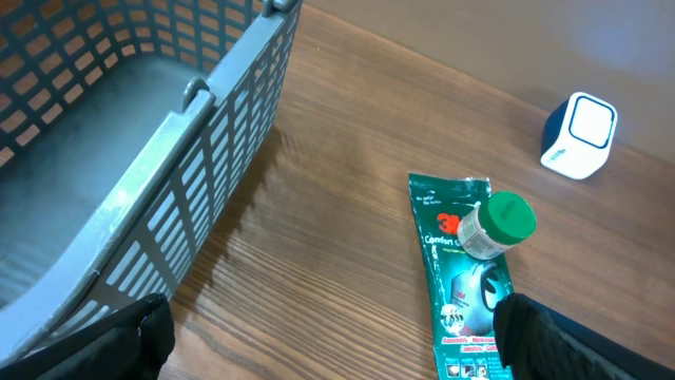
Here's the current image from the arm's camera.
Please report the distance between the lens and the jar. 16in
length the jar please 4in
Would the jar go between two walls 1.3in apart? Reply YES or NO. NO
